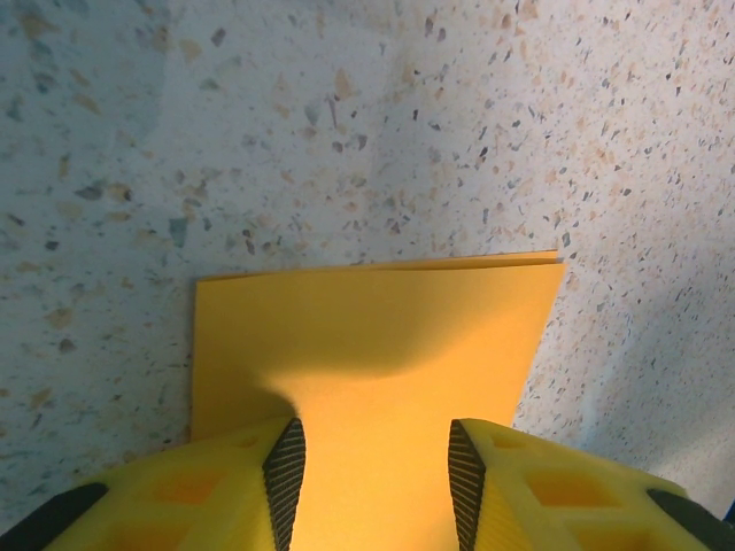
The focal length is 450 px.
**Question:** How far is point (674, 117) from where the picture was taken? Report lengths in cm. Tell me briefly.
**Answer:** The z-distance from the camera to point (674, 117) is 13.2 cm.

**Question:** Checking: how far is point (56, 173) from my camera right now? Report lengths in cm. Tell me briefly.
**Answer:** Along the camera's viewing axis, point (56, 173) is 5.6 cm out.

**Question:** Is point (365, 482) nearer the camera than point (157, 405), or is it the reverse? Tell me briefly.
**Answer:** Looking at point (365, 482) and point (157, 405), what sits nearer the lens is point (157, 405).

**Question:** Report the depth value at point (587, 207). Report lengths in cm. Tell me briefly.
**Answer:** The camera is separated from point (587, 207) by 12.3 cm.

